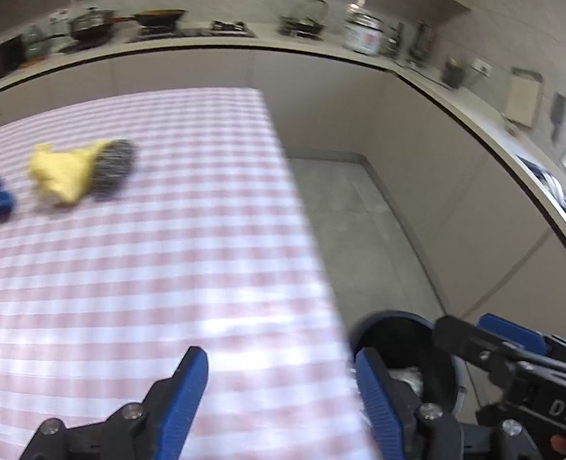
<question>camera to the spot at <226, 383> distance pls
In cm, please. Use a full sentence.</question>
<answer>From the viewpoint of this photo, the spot at <226, 383> is 18.5 cm away.</answer>
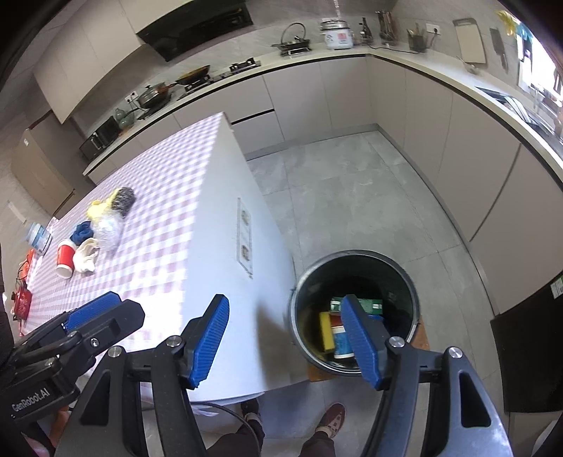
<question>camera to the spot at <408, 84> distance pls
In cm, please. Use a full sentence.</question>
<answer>From the viewpoint of this photo, the spot at <408, 84> is 88.4 cm away.</answer>
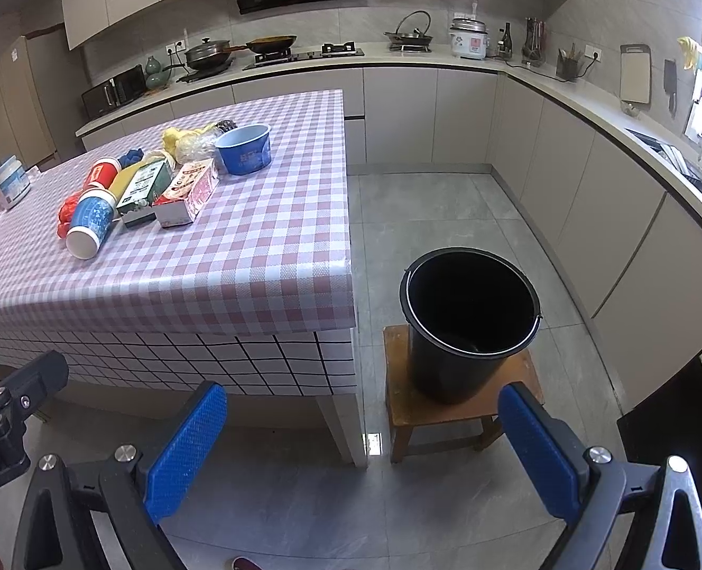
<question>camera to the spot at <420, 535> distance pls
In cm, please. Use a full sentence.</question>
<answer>From the viewpoint of this photo, the spot at <420, 535> is 75.2 cm away.</answer>
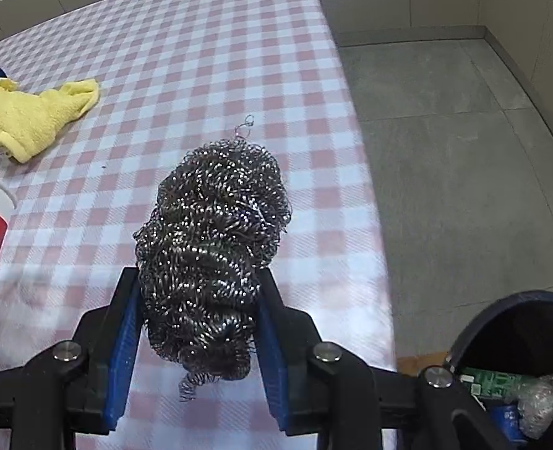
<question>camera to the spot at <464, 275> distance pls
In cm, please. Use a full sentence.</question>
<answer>From the viewpoint of this photo, the spot at <464, 275> is 106.5 cm away.</answer>
